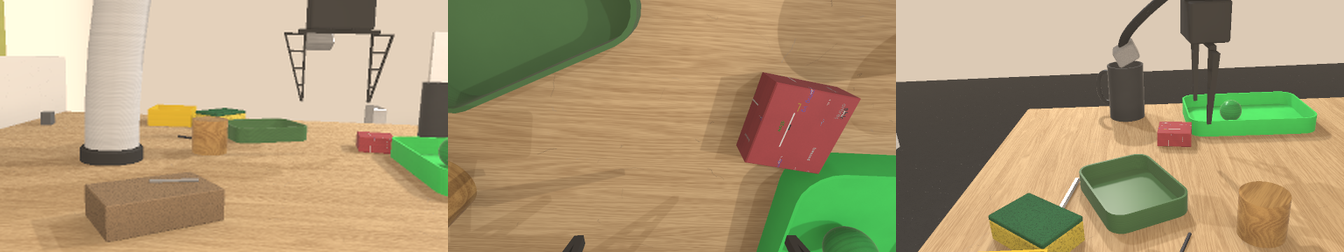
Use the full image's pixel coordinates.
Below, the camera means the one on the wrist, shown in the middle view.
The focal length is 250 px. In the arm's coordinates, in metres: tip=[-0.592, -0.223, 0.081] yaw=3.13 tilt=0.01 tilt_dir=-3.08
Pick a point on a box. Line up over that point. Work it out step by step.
Box: pixel (794, 123)
Where the gripper would land: (678, 151)
Offset right in the image ~ 0.075 m
Offset up in the image ~ 0.039 m
Image right, in the arm's axes = (cos(yaw), sin(yaw)) = (cos(3.13), sin(3.13)) = (-1.000, 0.012)
Image up, in the arm's axes = (-sin(yaw), cos(yaw)) = (-0.012, -1.000)
Move = offset right * image right + offset up * image up = 0.075 * (-1.000, 0.012) + 0.039 * (-0.012, -1.000) = (-0.075, -0.038) m
New position = tip + move = (-0.592, -0.223) + (-0.075, -0.038) = (-0.667, -0.261) m
Length of the move = sqrt((-0.075)**2 + (-0.038)**2) = 0.084 m
Lined up before the move (within 0.02 m)? 0.084 >= 0.02, so no
